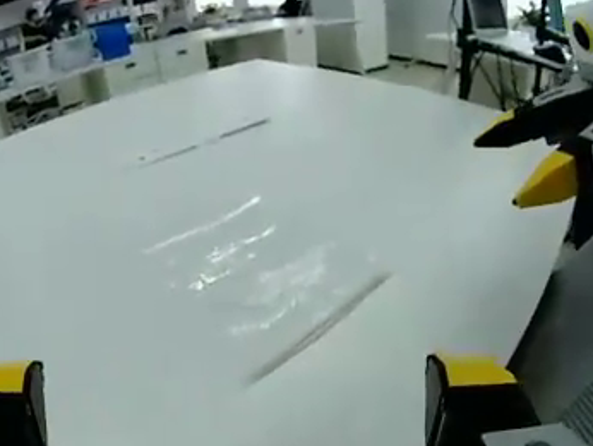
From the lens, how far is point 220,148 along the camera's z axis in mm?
609

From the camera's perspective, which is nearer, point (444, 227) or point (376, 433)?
point (376, 433)

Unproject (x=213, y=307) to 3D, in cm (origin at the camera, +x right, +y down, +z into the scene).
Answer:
(-7.3, 7.7, 31.6)

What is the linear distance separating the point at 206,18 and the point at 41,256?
14.770 ft

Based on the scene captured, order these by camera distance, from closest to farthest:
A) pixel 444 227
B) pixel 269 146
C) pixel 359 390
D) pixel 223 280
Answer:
pixel 359 390 < pixel 223 280 < pixel 444 227 < pixel 269 146

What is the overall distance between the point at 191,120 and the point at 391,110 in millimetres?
440

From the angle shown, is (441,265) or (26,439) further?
(441,265)

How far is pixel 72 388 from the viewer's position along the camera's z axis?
9.13 inches

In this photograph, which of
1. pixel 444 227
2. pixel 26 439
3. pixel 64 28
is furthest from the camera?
pixel 64 28

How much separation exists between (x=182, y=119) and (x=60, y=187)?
33.4cm

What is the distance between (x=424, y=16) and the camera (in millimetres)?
3889

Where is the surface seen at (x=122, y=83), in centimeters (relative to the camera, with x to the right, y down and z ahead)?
(-118.7, -97.6, 218.7)

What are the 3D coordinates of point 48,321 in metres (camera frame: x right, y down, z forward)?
(-0.237, 0.103, 0.287)

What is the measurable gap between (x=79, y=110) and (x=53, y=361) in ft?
3.136

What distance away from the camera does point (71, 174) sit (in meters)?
0.563

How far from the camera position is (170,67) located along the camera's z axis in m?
2.364

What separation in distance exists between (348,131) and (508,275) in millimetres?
408

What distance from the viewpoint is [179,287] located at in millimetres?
337

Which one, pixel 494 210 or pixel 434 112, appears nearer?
pixel 494 210

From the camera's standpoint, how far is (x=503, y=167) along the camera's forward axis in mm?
521

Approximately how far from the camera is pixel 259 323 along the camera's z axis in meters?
0.302

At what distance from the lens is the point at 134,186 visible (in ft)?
1.675

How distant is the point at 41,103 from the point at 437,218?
180.77 inches
